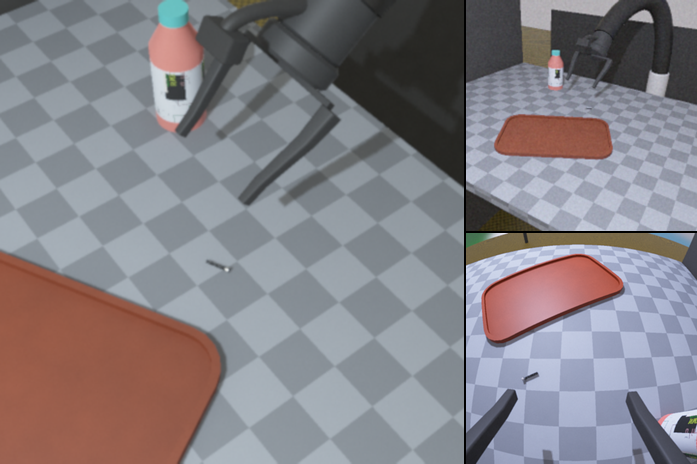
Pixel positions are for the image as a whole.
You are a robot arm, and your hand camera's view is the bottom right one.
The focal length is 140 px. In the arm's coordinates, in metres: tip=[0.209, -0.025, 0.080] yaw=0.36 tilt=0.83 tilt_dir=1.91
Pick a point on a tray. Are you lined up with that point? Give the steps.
Tray: at (544, 294)
Spot straight below the gripper: (572, 404)
Offset right in the image ≈ -0.063 m
Offset up in the image ≈ 0.199 m
Image right, in the arm's axes = (cos(yaw), sin(yaw)) = (cos(0.36), sin(0.36)) = (0.936, 0.352)
Image up, in the arm's axes = (-sin(yaw), cos(yaw)) = (-0.352, 0.936)
Move = offset right × image right + offset up × image up = -0.063 × (0.936, 0.352) + 0.199 × (-0.352, 0.936) = (-0.129, 0.164) m
Target = tip + move = (0.209, -0.025) + (-0.129, 0.164) = (0.080, 0.139) m
Length of the move = √((-0.129)² + 0.164²) = 0.209 m
Lined up (within 0.02 m)? 0.209 ≥ 0.02, so no
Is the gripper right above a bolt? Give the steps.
Bolt: at (529, 376)
Spot straight below the gripper: (572, 404)
Offset right in the image ≈ -0.062 m
Offset up in the image ≈ 0.034 m
Image right, in the arm's axes = (cos(yaw), sin(yaw)) = (cos(0.36), sin(0.36)) = (0.936, 0.352)
Image up, in the arm's axes = (-sin(yaw), cos(yaw)) = (-0.352, 0.936)
Move = offset right × image right + offset up × image up = -0.062 × (0.936, 0.352) + 0.034 × (-0.352, 0.936) = (-0.070, 0.010) m
Target = tip + move = (0.209, -0.025) + (-0.070, 0.010) = (0.139, -0.015) m
Length of the move = √((-0.070)² + 0.010²) = 0.071 m
Lined up (within 0.02 m)? 0.071 ≥ 0.02, so no
